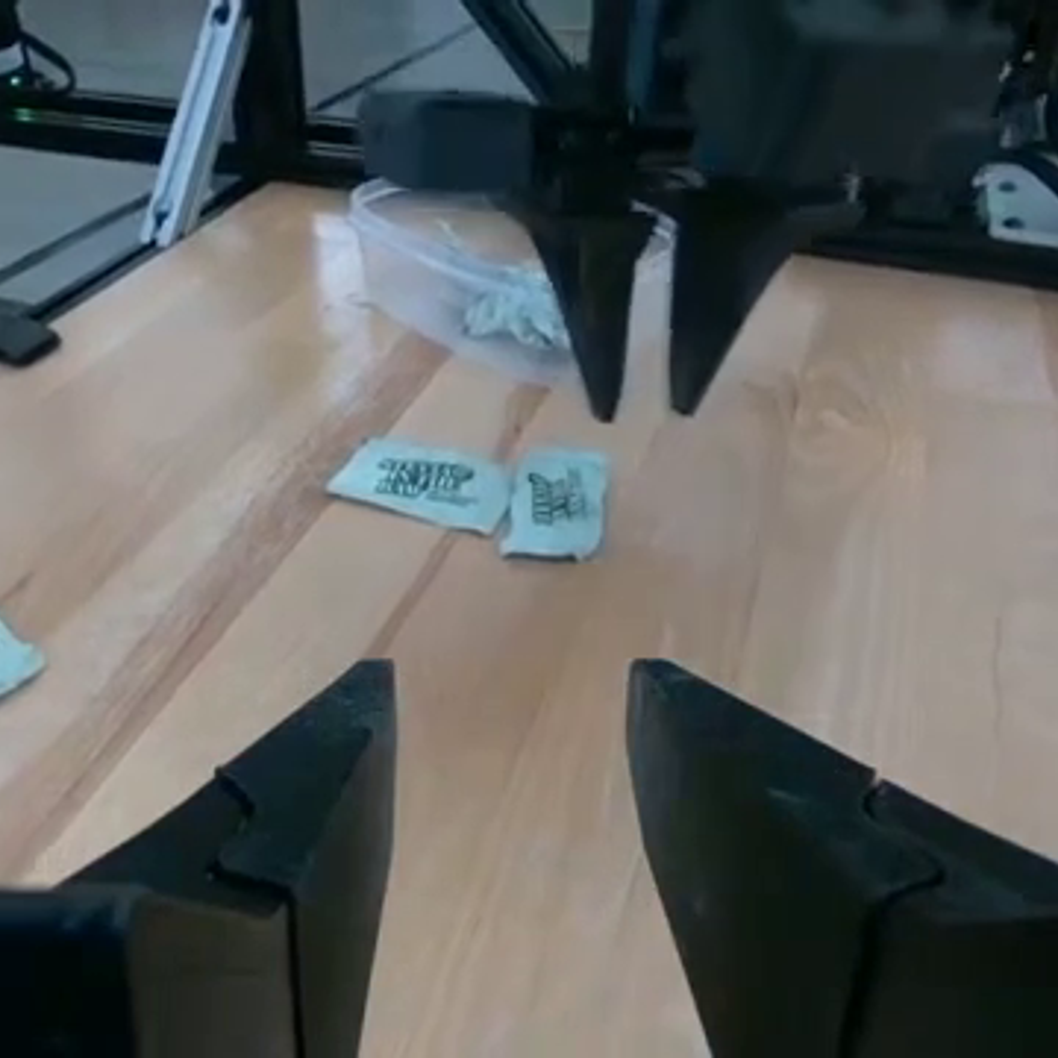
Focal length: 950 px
What does the white sachet seen at column 442, row 486 measure lengthwise, in meters? Roughly is fine. Leave out the unit. Answer: 0.06
Need depth of the white sachet seen at column 442, row 486 from the camera. In meters, please. Roughly is fine. Leave out the unit. Answer: 0.33
